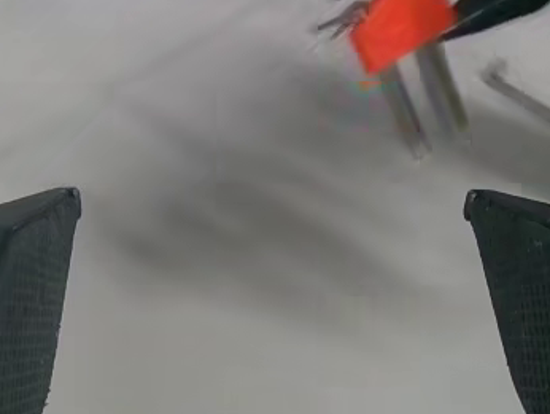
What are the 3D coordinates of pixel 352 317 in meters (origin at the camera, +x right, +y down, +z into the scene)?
(0.029, 0.042, 0.247)

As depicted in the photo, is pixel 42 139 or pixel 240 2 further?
pixel 240 2

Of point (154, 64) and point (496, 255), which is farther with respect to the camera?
point (154, 64)

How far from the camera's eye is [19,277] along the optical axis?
0.244ft

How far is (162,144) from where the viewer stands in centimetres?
29.5

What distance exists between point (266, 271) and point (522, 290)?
0.168m

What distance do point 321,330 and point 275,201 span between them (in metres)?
0.067

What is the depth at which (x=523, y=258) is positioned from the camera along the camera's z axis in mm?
89

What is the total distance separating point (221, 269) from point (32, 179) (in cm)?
9.2

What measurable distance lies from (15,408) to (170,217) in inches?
7.58

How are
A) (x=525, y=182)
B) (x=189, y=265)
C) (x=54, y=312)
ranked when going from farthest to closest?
1. (x=525, y=182)
2. (x=189, y=265)
3. (x=54, y=312)

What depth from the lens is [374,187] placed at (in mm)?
301

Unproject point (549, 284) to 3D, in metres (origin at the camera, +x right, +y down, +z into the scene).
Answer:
(0.035, 0.010, 0.083)

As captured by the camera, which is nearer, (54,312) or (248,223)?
(54,312)

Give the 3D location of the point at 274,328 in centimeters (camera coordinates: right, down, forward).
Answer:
(-0.1, 4.5, 23.6)

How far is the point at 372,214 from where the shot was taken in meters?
0.288

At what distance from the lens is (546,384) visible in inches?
3.37

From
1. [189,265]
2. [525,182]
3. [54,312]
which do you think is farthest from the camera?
[525,182]

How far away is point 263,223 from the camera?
0.271 metres

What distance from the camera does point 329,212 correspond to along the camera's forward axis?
0.931ft

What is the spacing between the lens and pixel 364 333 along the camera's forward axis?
242 mm

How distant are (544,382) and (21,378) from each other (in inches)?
2.61
